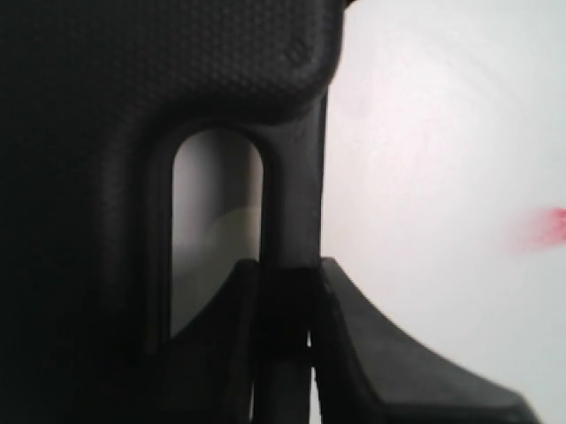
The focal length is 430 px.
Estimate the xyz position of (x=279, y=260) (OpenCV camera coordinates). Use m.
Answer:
(0.000, 0.017, 0.106)

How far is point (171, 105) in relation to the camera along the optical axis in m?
0.087

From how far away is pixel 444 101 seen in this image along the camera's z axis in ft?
0.498

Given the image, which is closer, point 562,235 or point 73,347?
point 73,347

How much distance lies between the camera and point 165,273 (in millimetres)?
105

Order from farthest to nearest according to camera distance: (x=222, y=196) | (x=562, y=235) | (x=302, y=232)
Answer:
(x=562, y=235) → (x=222, y=196) → (x=302, y=232)

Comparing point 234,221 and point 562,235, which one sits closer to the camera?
point 234,221

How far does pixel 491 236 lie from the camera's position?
161 millimetres

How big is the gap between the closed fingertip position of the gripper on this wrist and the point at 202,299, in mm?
40

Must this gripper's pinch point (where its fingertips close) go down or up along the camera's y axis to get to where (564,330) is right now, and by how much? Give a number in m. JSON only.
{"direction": "down", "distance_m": 0.022}

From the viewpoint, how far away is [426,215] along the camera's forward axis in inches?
6.19

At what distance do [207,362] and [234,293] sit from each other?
28 mm

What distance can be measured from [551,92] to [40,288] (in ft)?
0.555

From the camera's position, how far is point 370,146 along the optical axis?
151 mm

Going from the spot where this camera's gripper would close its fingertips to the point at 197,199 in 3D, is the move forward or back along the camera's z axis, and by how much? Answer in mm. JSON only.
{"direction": "forward", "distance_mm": 24}

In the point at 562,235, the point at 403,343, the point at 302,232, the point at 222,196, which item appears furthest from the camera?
the point at 562,235

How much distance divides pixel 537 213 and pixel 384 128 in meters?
0.067

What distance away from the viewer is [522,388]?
6.83 inches

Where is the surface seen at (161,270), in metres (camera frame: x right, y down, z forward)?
(-0.028, 0.018, 0.101)

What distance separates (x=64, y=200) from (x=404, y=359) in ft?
0.227

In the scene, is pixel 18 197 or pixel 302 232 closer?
pixel 18 197

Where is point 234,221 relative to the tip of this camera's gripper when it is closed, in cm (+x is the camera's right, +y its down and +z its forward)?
(-1.7, -2.2, 2.5)

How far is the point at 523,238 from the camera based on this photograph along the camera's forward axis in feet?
0.535

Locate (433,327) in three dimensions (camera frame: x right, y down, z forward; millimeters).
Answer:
(57, 51, 164)

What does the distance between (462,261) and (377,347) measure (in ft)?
0.333

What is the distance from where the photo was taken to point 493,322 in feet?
0.547

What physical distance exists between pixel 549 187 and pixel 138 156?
0.147m
